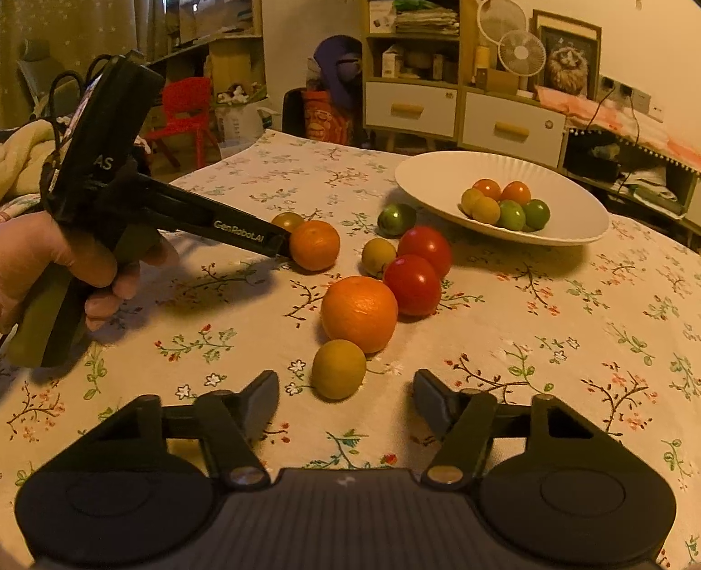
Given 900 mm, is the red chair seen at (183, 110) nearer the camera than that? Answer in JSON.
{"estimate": false}

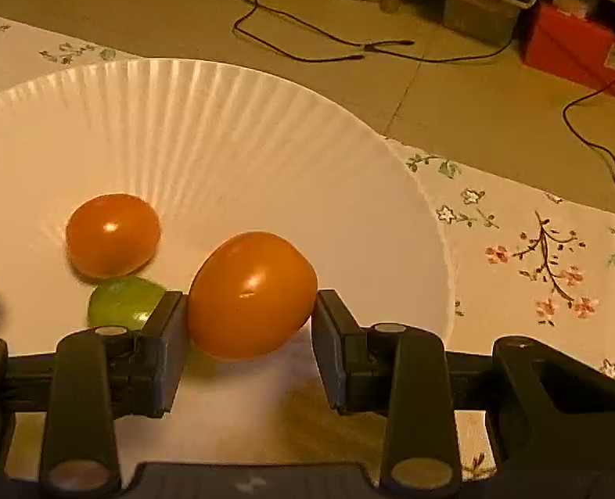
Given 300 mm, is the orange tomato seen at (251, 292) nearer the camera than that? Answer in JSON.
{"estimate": true}

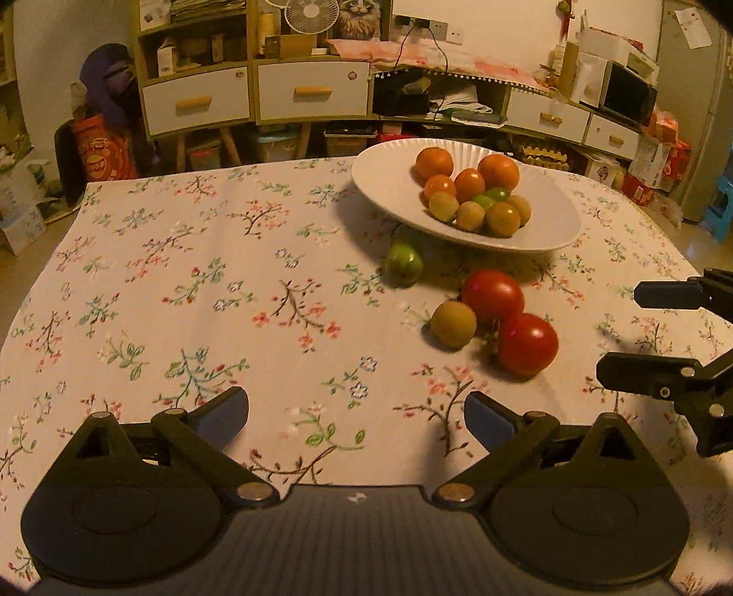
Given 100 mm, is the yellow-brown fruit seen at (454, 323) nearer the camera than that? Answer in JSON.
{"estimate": false}

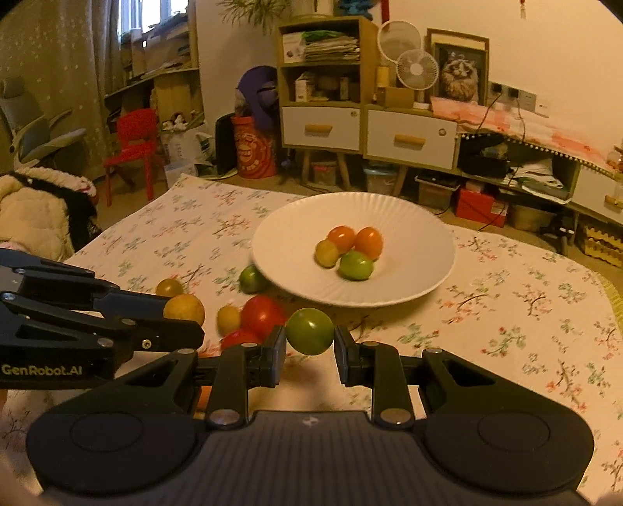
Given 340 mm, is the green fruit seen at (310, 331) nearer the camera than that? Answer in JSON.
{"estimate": true}

